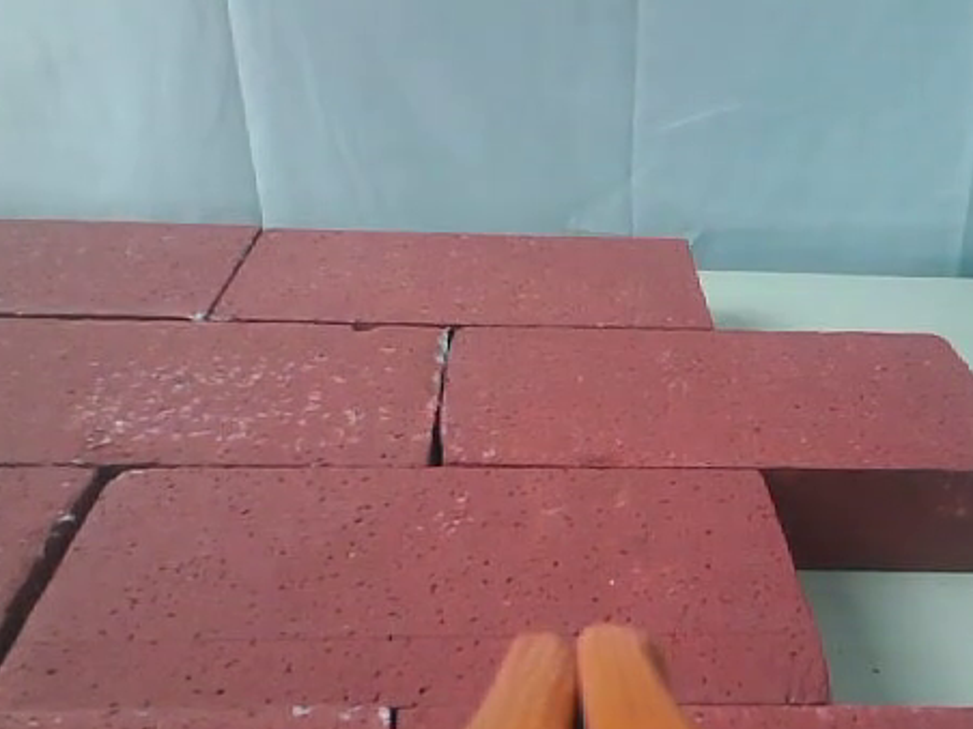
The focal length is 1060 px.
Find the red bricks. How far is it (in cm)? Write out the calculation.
Position in the image: (420, 562)
Edges: (48, 589), (799, 589)
Apparent span = 799 - 48 = 751 px
Real span ≈ 23.6 cm
Distance = focal length * real span / apparent span = 1060 * 23.6 / 751 = 33.3 cm
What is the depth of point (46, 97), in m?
0.678
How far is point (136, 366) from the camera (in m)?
0.450
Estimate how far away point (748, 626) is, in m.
0.331
